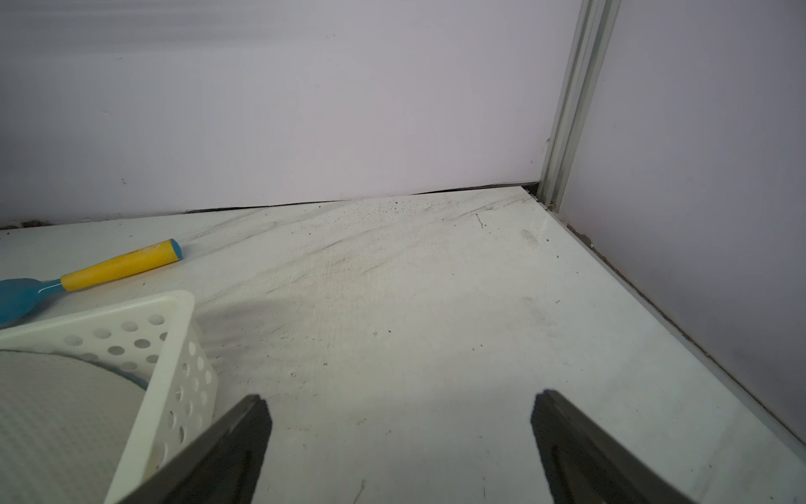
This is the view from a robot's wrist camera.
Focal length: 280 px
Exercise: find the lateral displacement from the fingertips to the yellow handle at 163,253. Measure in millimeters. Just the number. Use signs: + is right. -275
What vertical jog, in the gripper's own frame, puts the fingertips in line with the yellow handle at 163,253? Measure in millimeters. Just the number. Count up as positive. -65
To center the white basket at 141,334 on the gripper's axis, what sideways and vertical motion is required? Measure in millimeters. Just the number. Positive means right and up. (-178, -50)
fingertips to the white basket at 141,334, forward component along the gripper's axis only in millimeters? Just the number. 84
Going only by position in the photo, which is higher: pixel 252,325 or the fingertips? pixel 252,325
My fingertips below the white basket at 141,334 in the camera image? yes
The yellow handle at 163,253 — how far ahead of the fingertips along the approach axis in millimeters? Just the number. 225
